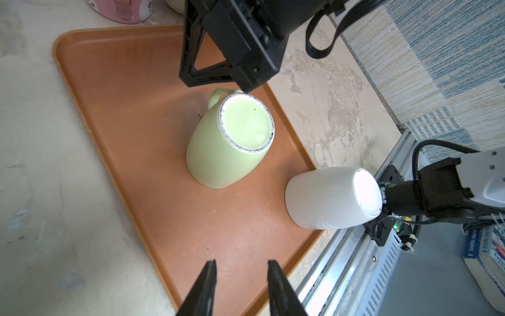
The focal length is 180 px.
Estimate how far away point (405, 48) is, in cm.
48.6
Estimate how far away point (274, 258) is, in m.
0.24
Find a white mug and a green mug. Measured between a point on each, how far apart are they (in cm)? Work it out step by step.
White mug: pixel (328, 197), depth ≈ 21.6 cm
Green mug: pixel (229, 145), depth ≈ 15.1 cm
Difference in the image plane ≈ 12.9 cm
Depth difference = 21.6 - 15.1 = 6.5 cm
Total distance = √(difference in the image plane² + depth difference²) = √(12.9² + 6.5²) = 14.4 cm
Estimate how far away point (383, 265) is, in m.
0.33
